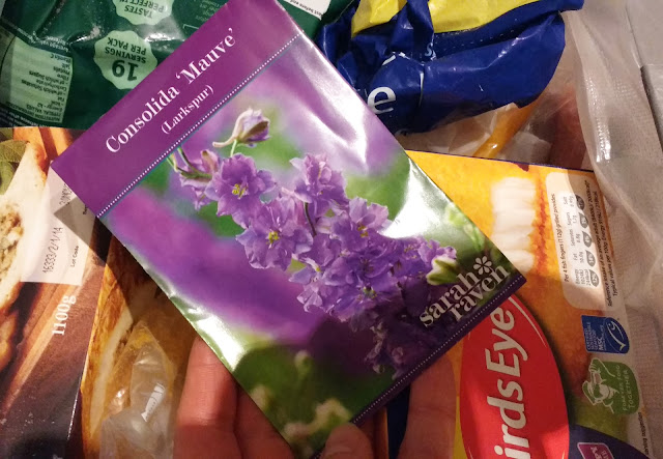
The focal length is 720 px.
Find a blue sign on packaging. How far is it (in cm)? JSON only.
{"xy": [604, 335], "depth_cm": 32.2}
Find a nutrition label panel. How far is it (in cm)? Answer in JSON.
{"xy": [581, 241], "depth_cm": 34.0}
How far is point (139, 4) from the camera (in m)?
0.355
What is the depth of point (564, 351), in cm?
31.5
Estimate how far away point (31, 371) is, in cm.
29.1
